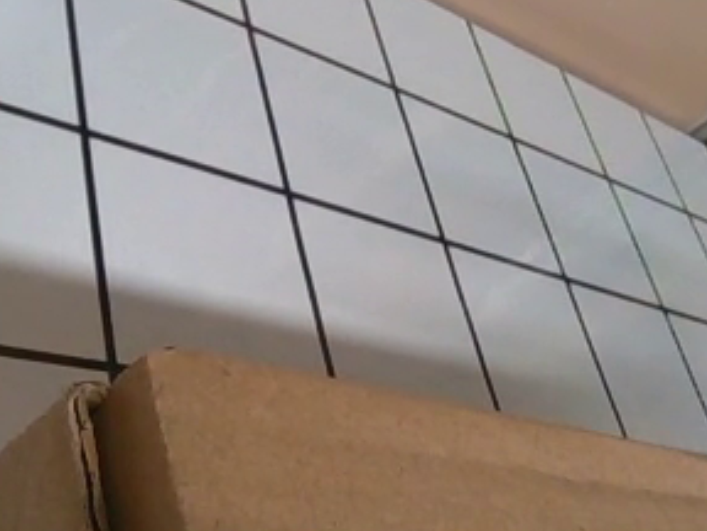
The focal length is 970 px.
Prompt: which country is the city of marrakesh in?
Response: morocco

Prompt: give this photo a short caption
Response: cardboard box edge against pale tiles

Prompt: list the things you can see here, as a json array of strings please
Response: ["cardboard box", "tiled surface with dark grout lines", "plain beige-pink surface"]

Prompt: Depth-wise, how much farther is the surface at [28, 389] than the surface at [258, 387] (m)? Answer in a sentence.
Response: The camera's distance to the surface at [28, 389] is greater than its distance to the surface at [258, 387] by 0.169m.

Prompt: Which is at a greater distance from the camera, the surface at [222, 84] or the box at [558, 529]? Answer in a sentence.
Response: When the surface at [222, 84] and the box at [558, 529] are compared by camera distance, the farther is the surface at [222, 84].

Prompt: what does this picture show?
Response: a tilted close view of the edge of a brown cardboard box in front of pale tiles with dark lines between them.

Prompt: Nearer to camera: the surface at [634, 220], or the surface at [413, 195]? Answer in a sentence.
Response: Between the surface at [634, 220] and the surface at [413, 195], the one that comes first in depth is the surface at [413, 195].

